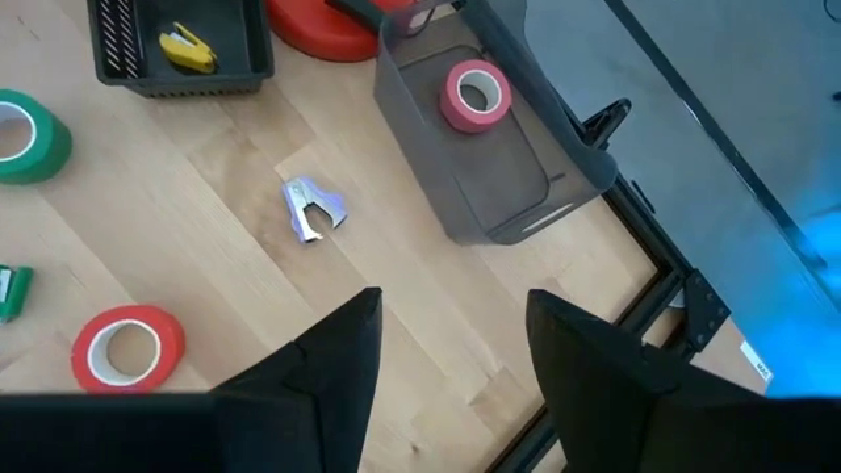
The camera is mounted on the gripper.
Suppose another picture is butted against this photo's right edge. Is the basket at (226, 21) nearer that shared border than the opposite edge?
No.
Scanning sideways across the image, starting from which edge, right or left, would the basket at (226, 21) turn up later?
Right.
